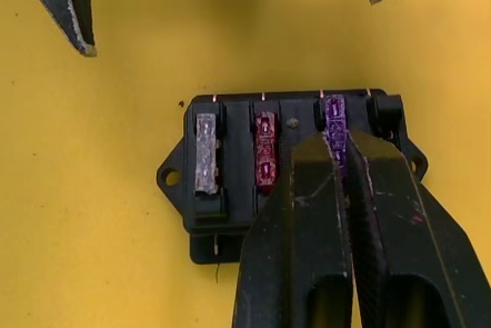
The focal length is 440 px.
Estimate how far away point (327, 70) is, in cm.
14.6
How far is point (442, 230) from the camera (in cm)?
6.6
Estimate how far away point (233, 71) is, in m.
0.144
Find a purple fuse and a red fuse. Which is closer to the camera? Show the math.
Purple fuse: at (337, 131), depth ≈ 10.4 cm
Red fuse: at (266, 120), depth ≈ 12.8 cm
Depths: 10.4 < 12.8
Closer: purple fuse
